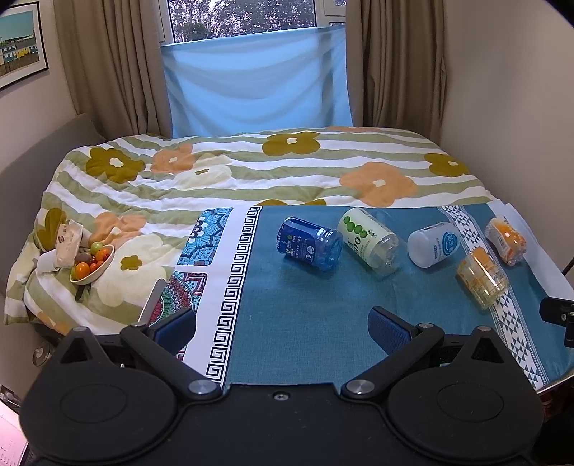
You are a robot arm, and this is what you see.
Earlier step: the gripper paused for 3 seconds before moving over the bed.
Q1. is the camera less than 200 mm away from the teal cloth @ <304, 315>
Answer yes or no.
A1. No.

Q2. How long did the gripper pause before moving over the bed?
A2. It paused for 3 seconds.

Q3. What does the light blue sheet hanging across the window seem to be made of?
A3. It seems to be made of fabric.

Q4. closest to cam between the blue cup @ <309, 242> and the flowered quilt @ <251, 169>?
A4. The blue cup is the nearer one.

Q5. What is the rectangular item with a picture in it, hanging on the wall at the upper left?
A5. It is a framed picture.

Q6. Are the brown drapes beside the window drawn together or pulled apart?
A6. The brown drapes are pulled apart.

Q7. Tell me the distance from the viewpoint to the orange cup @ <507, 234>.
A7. I'd estimate 355 mm.

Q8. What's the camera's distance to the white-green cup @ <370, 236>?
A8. It's roughly 375 mm from the lens.

